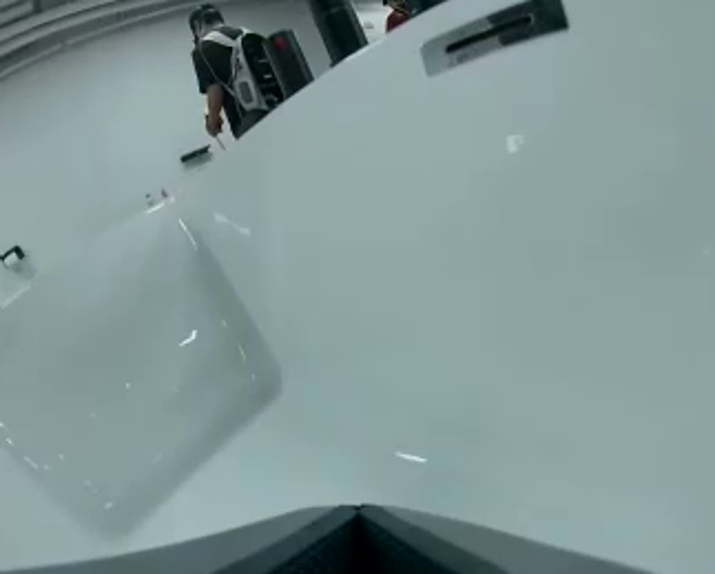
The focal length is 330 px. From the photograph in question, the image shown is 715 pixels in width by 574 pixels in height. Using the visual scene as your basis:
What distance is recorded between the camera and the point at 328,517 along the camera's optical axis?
0.083 metres

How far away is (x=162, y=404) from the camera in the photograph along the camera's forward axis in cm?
55.2

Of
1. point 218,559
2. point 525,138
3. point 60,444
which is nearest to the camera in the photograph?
point 218,559

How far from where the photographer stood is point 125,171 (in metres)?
2.340

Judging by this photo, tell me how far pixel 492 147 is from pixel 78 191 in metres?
2.997

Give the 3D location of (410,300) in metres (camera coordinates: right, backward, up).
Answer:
(0.049, -0.305, -0.012)

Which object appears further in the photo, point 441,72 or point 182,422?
point 182,422

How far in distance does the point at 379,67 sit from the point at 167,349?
58.4cm

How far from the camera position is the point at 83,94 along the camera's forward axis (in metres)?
2.055

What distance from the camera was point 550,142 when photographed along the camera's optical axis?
17.6cm

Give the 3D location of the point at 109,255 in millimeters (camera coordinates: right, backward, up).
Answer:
(-474, -564, 74)

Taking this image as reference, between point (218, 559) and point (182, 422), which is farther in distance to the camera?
point (182, 422)

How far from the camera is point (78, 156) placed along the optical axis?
82.56 inches

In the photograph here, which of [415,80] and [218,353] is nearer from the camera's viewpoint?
[415,80]

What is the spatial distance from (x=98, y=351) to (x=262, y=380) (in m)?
0.318

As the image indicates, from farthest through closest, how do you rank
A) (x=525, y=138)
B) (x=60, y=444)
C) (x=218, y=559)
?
1. (x=60, y=444)
2. (x=525, y=138)
3. (x=218, y=559)

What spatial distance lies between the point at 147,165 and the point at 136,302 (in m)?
2.491

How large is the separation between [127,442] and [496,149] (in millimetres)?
701

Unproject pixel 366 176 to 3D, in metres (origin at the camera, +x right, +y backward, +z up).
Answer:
(0.008, -0.293, 0.098)

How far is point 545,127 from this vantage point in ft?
0.574

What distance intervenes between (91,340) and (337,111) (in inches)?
22.73

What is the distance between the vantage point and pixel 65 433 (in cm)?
45.4

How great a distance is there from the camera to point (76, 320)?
509 millimetres
